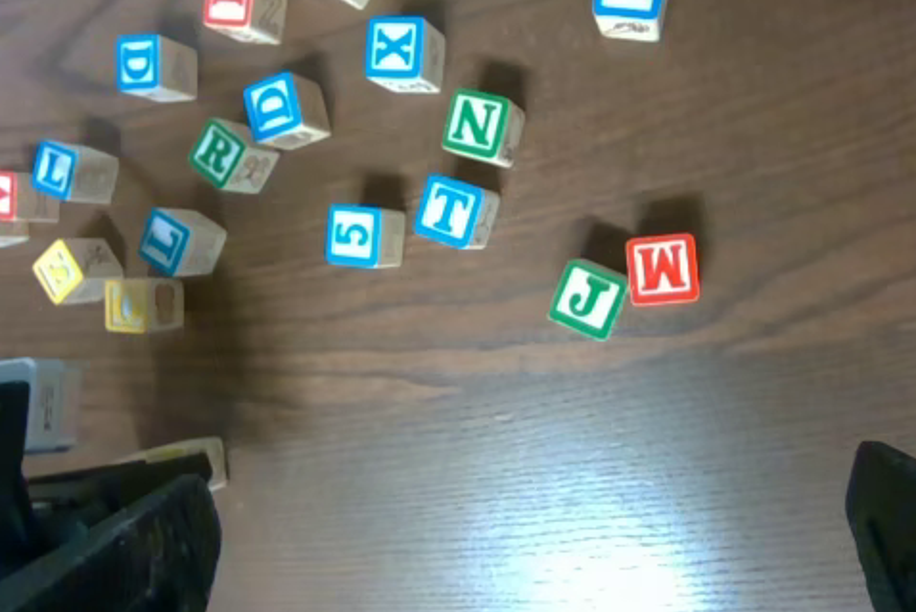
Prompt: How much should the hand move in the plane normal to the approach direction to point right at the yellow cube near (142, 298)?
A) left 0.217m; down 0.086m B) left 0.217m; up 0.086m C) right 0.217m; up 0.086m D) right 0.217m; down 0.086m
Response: A

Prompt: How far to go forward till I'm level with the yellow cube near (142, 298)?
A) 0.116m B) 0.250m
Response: B

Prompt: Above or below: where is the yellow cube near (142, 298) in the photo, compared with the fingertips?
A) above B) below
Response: A

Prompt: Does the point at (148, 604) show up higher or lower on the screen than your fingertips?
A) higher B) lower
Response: B

